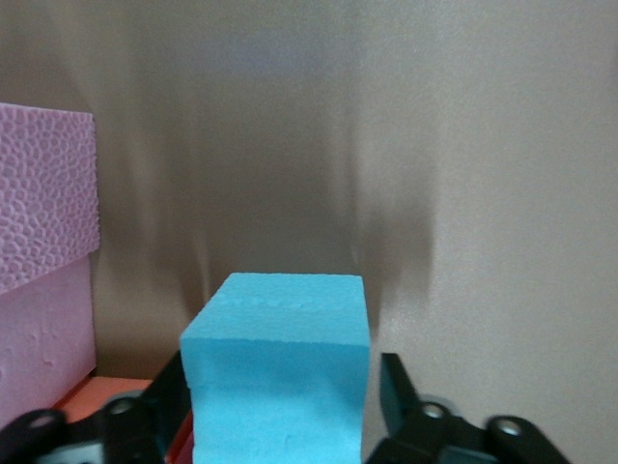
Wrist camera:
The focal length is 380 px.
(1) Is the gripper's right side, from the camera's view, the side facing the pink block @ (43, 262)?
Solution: no
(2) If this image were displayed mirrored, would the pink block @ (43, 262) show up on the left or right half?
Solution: right
